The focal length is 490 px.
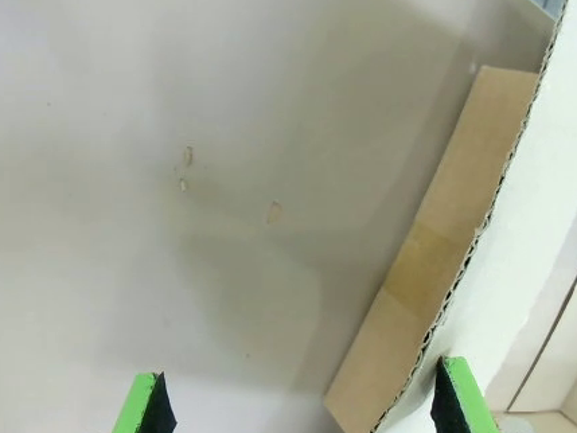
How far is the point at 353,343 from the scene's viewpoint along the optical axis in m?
0.313

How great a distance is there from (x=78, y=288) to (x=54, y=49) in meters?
0.120

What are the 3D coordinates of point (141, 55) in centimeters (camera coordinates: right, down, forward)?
(-6.7, -7.5, 21.2)

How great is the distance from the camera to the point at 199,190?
24.3cm

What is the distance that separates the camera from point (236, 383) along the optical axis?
0.288m

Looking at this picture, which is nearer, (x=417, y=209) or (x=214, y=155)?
(x=214, y=155)

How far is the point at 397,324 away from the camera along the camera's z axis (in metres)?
0.283

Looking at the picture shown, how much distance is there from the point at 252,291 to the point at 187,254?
0.146ft

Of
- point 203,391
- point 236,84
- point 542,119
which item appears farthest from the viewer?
point 203,391

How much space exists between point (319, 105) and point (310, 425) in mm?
217

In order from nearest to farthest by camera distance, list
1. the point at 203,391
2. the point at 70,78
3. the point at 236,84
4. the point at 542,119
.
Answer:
the point at 542,119 → the point at 70,78 → the point at 236,84 → the point at 203,391

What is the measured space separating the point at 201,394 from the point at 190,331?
0.047 metres

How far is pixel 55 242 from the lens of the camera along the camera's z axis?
22.2 centimetres

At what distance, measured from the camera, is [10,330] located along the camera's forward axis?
22.3cm

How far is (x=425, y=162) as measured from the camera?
0.959ft

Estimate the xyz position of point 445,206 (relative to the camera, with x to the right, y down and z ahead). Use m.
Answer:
(0.094, -0.006, 0.281)

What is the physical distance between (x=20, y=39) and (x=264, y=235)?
0.160 m

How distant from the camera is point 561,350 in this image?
1.403ft

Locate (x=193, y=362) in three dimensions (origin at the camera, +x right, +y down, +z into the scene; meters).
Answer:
(-0.055, 0.085, 0.272)

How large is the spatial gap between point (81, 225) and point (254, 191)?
0.298 ft

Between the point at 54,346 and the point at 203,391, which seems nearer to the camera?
the point at 54,346

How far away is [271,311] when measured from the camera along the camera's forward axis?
281 millimetres
